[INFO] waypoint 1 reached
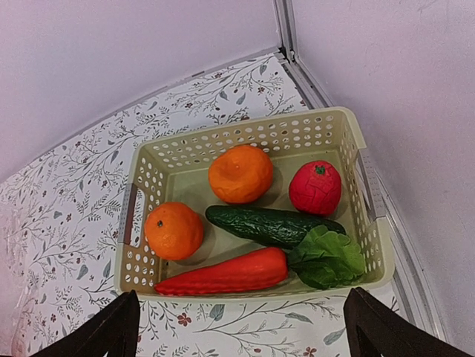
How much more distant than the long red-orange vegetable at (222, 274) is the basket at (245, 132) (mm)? I'd say 50 millimetres.
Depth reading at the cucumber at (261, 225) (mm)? Close to 287 millimetres.
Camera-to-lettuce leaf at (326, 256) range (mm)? I'd say 253 millimetres.
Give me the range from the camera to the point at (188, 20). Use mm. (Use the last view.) I'd say 432 millimetres.
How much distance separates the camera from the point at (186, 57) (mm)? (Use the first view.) Somewhere near 503 millimetres.
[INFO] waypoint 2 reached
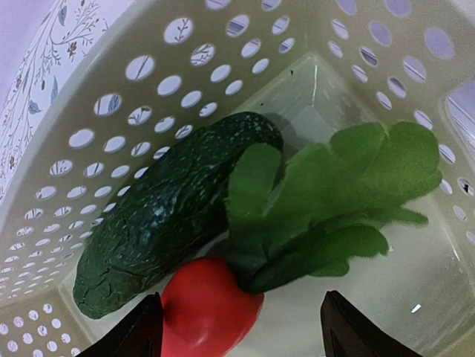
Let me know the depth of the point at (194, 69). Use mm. Roughly 81 millimetres from the viewpoint.
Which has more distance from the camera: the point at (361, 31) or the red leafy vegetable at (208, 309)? Farther: the red leafy vegetable at (208, 309)
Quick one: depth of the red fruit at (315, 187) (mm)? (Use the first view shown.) I'd say 265 millimetres.
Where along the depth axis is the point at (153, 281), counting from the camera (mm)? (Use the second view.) The point at (153, 281) sits about 113 millimetres away.
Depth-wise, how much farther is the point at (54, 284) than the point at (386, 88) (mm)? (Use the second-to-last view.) About 102 millimetres further away.
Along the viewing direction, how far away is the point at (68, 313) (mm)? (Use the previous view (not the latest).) It's roughly 325 millimetres from the lens.
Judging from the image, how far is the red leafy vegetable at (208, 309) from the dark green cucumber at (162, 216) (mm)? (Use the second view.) Close to 41 millimetres.
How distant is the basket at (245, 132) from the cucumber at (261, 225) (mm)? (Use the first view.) My estimate is 119 millimetres.
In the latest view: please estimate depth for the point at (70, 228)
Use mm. Estimated at 111 millimetres.
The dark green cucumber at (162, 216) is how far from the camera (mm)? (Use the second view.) 94 millimetres, roughly.
